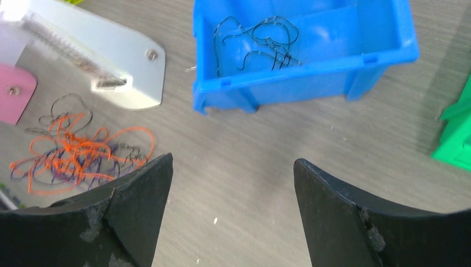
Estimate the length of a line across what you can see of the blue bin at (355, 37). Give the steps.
True size ≈ 24.9 cm
Opposite edges: (196, 57), (417, 57)
Size in the image = 417 - 196 = 221 px
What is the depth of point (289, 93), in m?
0.295
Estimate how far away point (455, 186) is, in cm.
26.5
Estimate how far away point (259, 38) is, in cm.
36.5
